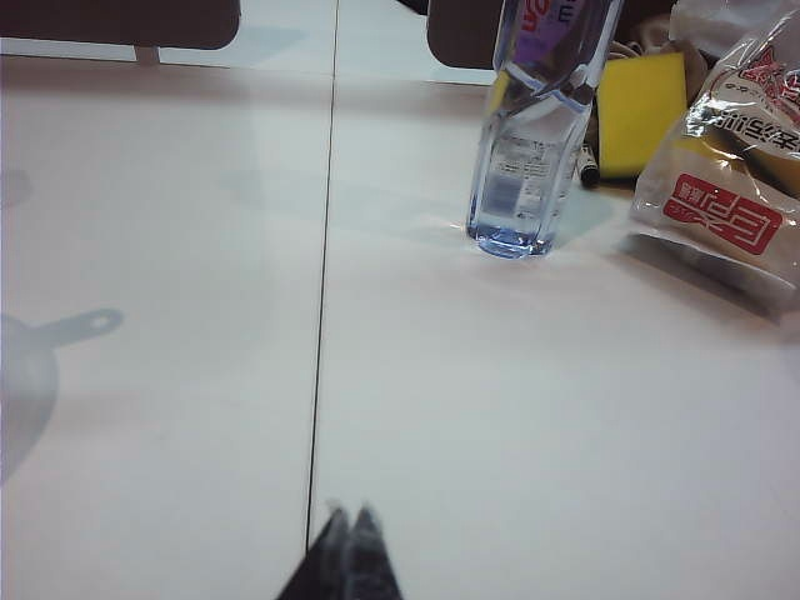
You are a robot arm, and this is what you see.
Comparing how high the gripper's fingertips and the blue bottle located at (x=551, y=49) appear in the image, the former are lower.
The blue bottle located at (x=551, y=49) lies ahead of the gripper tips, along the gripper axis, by 26.6 cm.
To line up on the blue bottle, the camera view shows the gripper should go up.
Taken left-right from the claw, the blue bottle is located 8.0 cm to the right.
